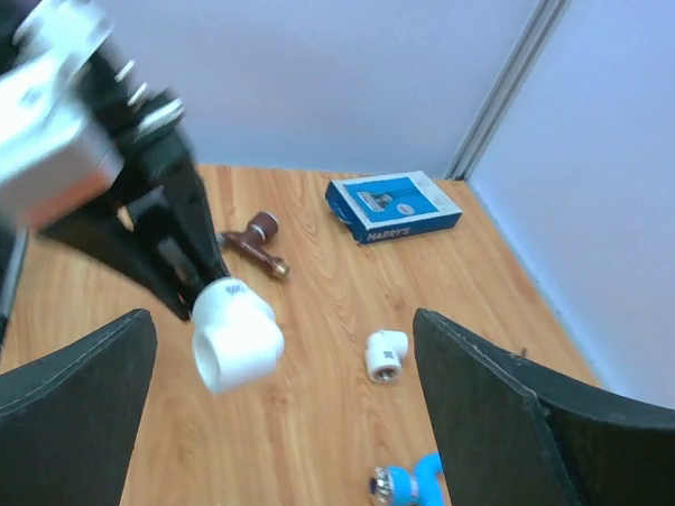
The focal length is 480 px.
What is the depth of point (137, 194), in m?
0.22
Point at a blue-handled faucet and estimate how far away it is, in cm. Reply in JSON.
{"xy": [400, 490], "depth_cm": 43.0}
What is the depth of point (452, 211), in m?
0.76
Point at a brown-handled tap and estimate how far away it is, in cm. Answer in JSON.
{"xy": [249, 240], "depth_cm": 63.2}
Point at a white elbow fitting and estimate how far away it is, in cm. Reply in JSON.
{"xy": [236, 339], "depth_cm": 22.9}
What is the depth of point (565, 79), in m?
0.71
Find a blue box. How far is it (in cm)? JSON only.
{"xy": [390, 207], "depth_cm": 73.5}
